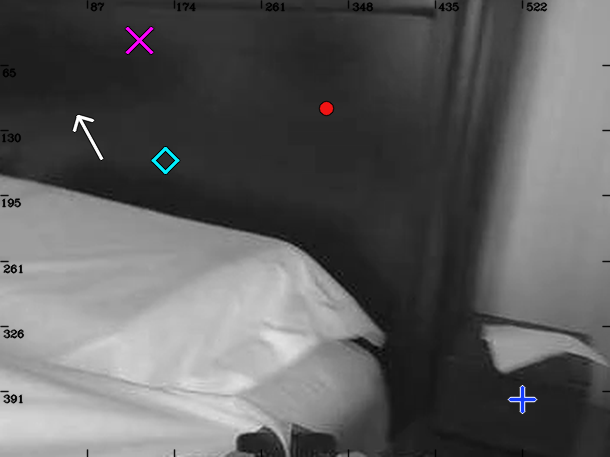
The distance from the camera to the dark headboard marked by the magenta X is 101.7 centimetres.
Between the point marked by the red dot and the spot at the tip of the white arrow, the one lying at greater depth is the spot at the tip of the white arrow.
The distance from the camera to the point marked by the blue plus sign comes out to 59.3 centimetres.
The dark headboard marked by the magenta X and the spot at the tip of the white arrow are 19.4 centimetres apart.
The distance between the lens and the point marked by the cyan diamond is 103.8 centimetres.
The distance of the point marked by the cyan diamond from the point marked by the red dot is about 29.6 centimetres.
